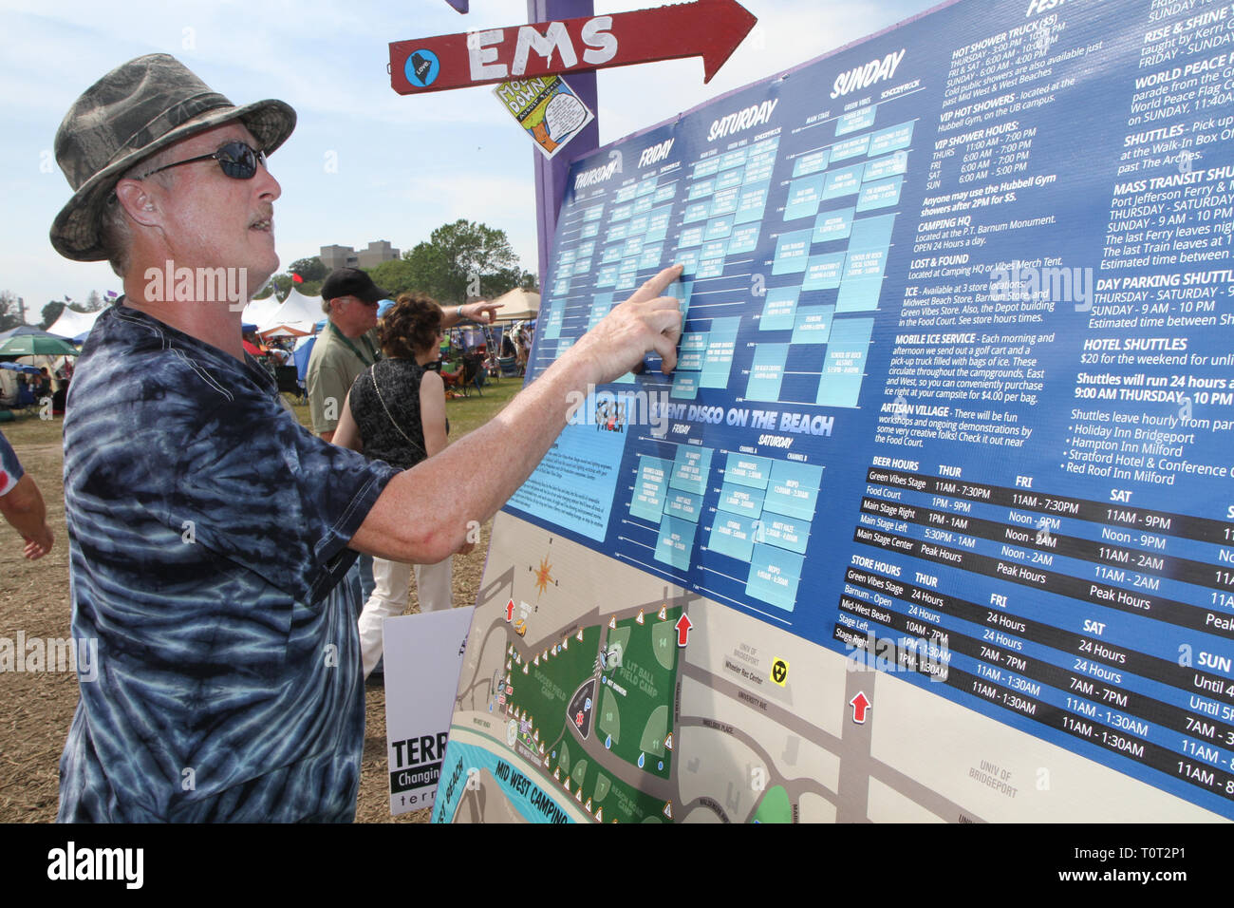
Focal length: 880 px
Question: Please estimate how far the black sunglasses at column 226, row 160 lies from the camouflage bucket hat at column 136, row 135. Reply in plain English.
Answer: The distance from the black sunglasses at column 226, row 160 to the camouflage bucket hat at column 136, row 135 is 10.9cm.

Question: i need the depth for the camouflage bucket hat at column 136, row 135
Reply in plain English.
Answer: The range from the camera to the camouflage bucket hat at column 136, row 135 is 115.0cm.

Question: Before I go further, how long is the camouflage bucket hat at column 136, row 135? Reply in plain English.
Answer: In real life, the camouflage bucket hat at column 136, row 135 is about 33.5cm long.

